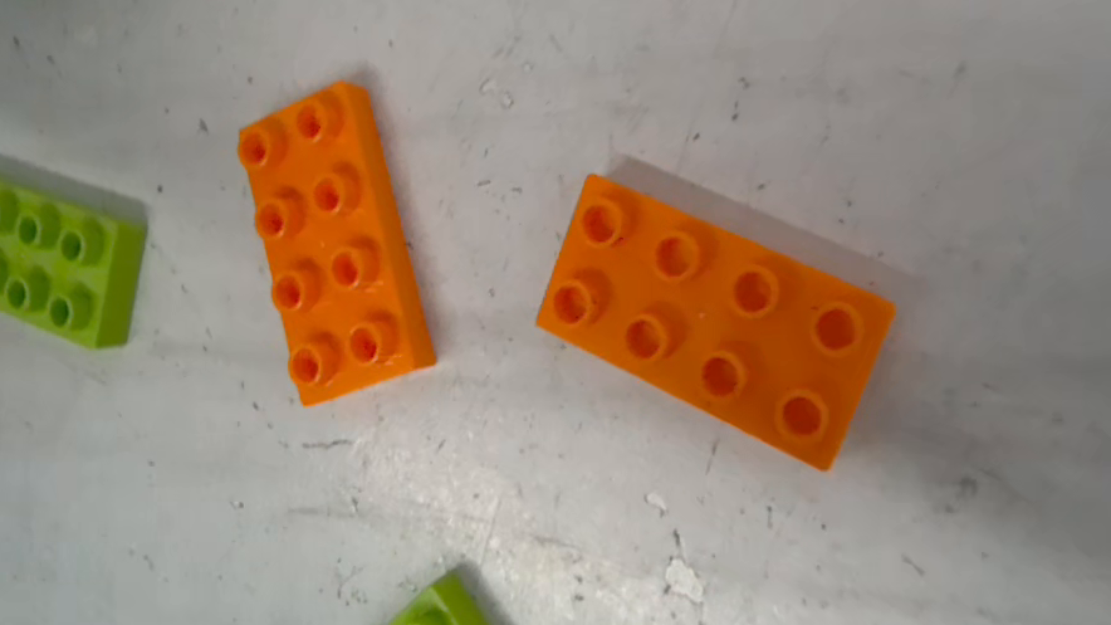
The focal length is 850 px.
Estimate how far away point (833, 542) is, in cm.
16.5
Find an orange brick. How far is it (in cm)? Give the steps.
Position in the image: (678, 299)
Edge pixels: (560, 256), (864, 388)
Size in the image = √((864 - 560)² + (388 - 256)²) = 331 px
Real size ≈ 6.3 cm
Distance from the camera = focal length × real size / size in the image = 850 × 6.3 / 331 = 16.2 cm
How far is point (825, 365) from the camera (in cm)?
15.5
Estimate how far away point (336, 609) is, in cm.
20.2
